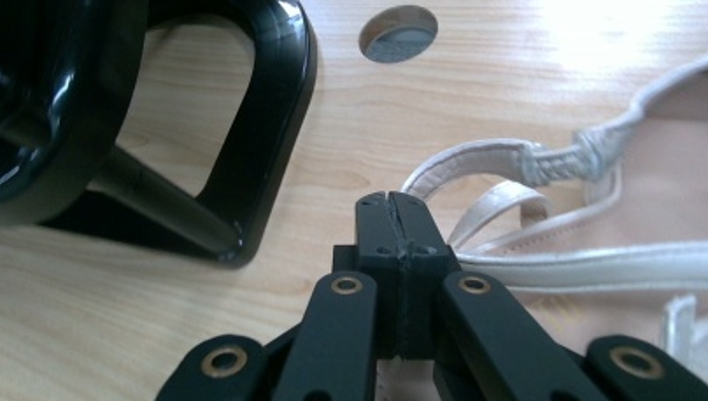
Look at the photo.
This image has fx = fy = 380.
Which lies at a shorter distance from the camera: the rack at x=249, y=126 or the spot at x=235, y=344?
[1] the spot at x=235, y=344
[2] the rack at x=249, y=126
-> 1
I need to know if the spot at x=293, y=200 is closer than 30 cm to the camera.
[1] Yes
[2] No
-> 1
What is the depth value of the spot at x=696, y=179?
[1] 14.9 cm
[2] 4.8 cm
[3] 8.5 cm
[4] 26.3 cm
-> 1
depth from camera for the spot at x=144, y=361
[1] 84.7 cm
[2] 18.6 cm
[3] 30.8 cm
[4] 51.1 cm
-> 2
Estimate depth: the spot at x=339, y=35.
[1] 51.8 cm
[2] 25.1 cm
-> 2
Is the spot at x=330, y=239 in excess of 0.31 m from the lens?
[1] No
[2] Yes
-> 1
